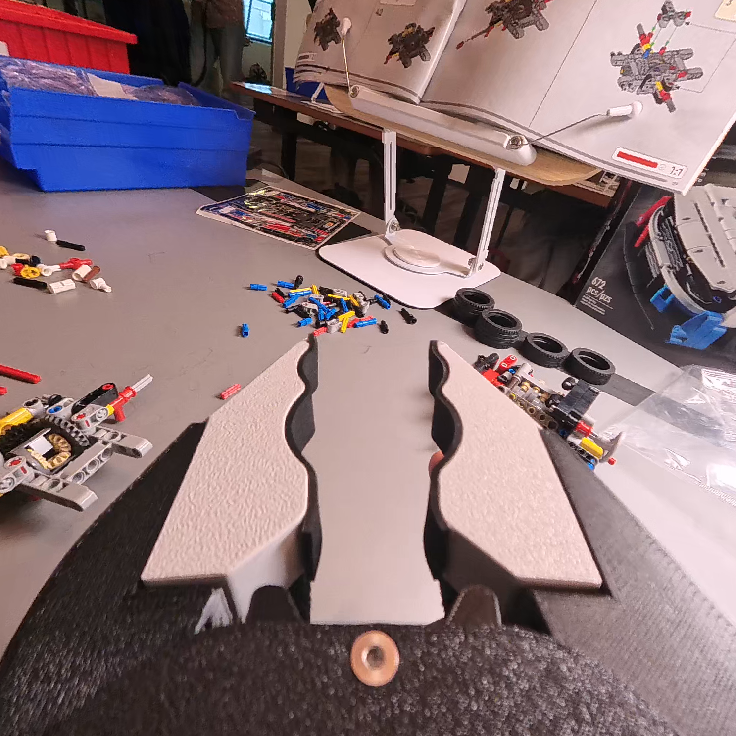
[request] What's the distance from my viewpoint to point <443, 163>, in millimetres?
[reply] 1904 mm
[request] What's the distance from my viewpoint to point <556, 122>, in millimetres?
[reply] 339 mm
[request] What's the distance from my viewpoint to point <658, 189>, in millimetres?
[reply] 422 mm
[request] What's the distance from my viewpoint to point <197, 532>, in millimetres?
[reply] 69 mm
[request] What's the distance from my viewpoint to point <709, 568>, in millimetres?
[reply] 231 mm
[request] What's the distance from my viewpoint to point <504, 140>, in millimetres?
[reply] 351 mm
